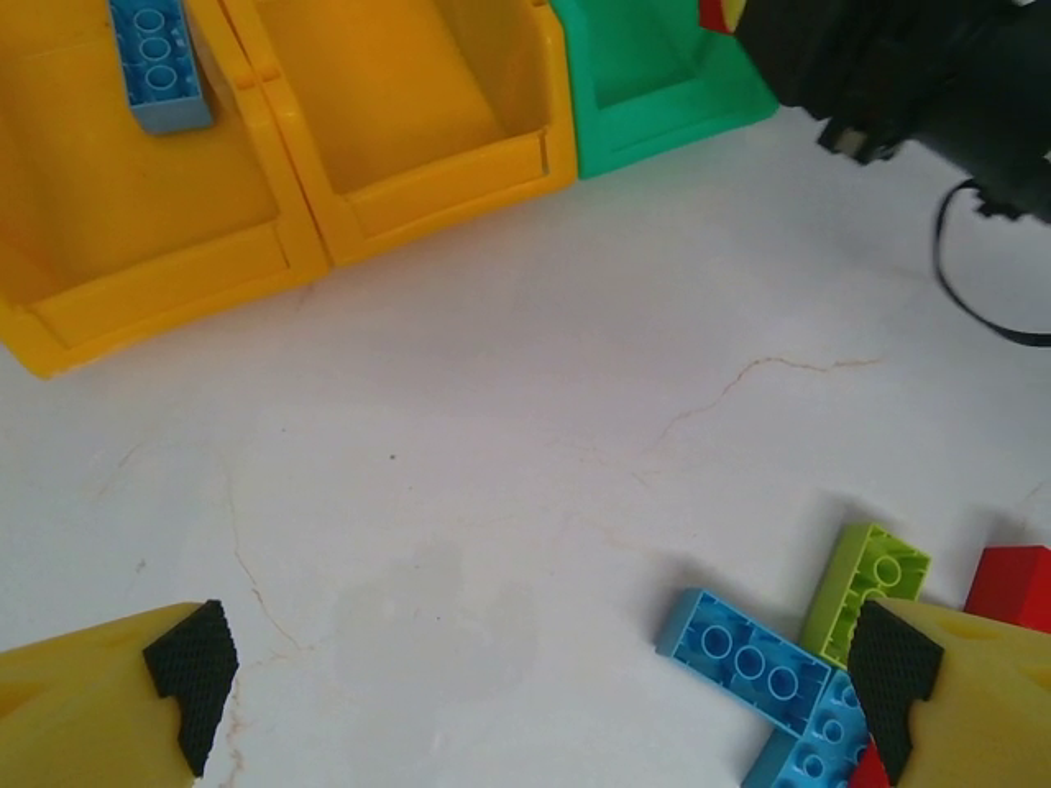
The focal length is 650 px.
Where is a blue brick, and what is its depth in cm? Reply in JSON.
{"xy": [823, 759], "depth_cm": 25.7}
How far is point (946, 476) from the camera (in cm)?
32.3
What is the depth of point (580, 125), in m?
0.286
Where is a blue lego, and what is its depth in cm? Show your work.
Pixel: (713, 639)
Edge pixels: (672, 616), (815, 704)
Size in pixels = √((815 − 672)² + (704 − 616)²) = 168 px
Physical size ≈ 6.6 cm
Depth = focal length × physical size / size in pixels = 650 × 6.6 / 168 = 25.5 cm
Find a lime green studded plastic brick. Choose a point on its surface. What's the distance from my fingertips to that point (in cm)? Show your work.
Where the fingertips would meet: at (537, 633), depth ≈ 9.4 cm
Lime green studded plastic brick: at (874, 565), depth ≈ 28.2 cm
Forward = object depth − fingertip depth = 28.2 − 9.4 = 18.8 cm
Right of the fingertips ≈ 15.2 cm
Down from the fingertips ≈ 4.1 cm
Straight-line distance = √(forward² + right² + down²) = √(18.8² + 15.2² + 4.1²) = 24.5 cm
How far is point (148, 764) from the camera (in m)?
0.076
